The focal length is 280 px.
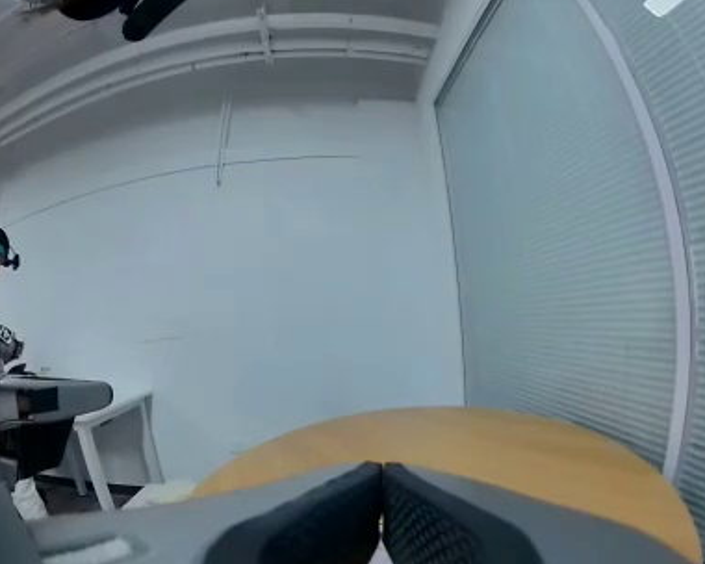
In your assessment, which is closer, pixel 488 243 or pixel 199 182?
pixel 488 243

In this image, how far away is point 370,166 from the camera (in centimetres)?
186.6

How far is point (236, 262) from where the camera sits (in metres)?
1.706

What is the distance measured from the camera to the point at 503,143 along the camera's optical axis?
1010mm

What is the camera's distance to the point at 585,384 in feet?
1.996

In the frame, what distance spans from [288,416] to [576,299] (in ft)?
5.194

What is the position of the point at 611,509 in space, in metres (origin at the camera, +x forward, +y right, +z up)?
(0.249, 0.421, -0.358)

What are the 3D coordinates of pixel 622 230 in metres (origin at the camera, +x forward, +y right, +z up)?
(0.518, 0.658, 0.155)

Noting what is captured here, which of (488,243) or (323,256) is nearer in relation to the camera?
(488,243)

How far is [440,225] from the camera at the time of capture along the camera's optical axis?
1.629 meters

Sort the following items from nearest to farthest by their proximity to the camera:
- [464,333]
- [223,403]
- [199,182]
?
1. [464,333]
2. [223,403]
3. [199,182]

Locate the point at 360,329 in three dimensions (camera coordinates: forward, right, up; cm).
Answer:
(166.1, 4.8, -28.3)

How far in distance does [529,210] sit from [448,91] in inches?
41.44

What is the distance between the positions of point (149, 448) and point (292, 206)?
1850 millimetres

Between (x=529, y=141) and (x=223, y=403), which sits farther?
(x=223, y=403)

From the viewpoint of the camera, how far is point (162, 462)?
57.50 inches

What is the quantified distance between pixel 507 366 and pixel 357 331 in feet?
2.935

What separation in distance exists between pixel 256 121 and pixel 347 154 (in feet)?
2.323

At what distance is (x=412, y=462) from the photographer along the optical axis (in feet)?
1.813

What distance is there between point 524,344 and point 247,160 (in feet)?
6.360

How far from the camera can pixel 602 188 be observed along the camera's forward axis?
1.885ft

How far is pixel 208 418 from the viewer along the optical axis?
1541 millimetres

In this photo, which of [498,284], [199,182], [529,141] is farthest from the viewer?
[199,182]
